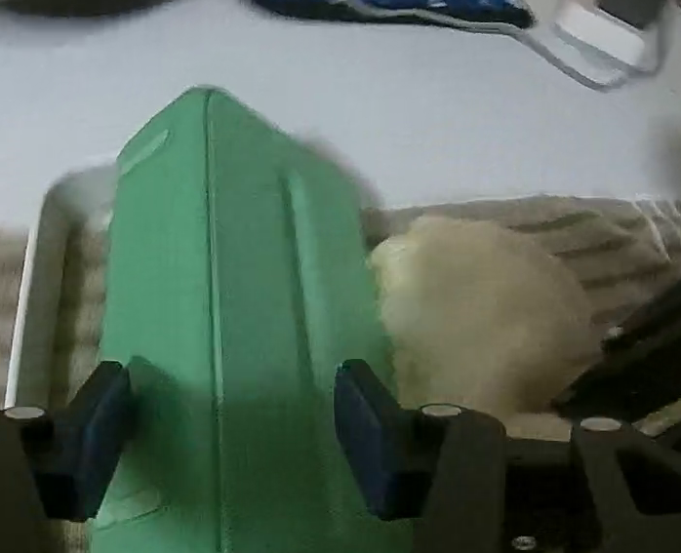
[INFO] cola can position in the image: not in view
[INFO] camera depth of the spot at pixel (256, 196) (millimeters): 196
[INFO] pixel of the cloth: (475, 313)
[INFO] estimated 3D distance, the spot at pixel (13, 508) to the spot at pixel (635, 100) (millimeters): 457
